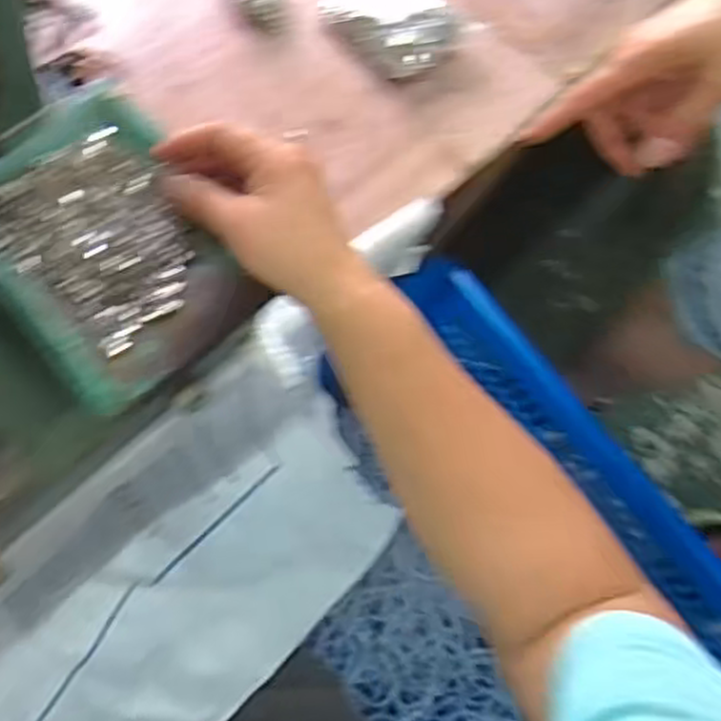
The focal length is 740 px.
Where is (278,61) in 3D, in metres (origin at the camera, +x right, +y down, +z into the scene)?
(-0.067, -0.247, 0.583)

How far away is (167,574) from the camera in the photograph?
2.026 ft

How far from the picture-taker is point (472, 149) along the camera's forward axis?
58.2cm

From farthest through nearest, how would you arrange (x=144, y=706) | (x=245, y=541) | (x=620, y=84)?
1. (x=245, y=541)
2. (x=144, y=706)
3. (x=620, y=84)

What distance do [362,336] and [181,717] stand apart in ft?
1.093

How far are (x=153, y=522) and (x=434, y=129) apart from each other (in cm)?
39.8

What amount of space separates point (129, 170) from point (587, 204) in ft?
3.431

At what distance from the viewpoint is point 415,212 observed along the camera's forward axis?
559mm

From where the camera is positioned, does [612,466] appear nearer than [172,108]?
No

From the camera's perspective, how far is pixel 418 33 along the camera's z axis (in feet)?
1.868

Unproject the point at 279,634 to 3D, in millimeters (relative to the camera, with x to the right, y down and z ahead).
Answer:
(-70, 198, 604)

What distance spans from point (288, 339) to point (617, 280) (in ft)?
3.214

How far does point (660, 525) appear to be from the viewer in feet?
3.038

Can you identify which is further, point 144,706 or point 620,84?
point 144,706

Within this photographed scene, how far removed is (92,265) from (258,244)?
0.410 feet

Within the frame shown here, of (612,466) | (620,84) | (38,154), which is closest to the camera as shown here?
(38,154)

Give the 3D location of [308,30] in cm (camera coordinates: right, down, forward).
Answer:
(-4.3, -27.6, 59.1)

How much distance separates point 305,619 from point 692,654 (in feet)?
1.058

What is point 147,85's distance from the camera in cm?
54.0

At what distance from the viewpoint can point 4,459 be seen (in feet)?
1.237

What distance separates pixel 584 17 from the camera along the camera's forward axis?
0.647 meters

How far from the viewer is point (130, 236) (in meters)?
0.434

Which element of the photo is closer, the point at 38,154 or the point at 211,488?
the point at 38,154
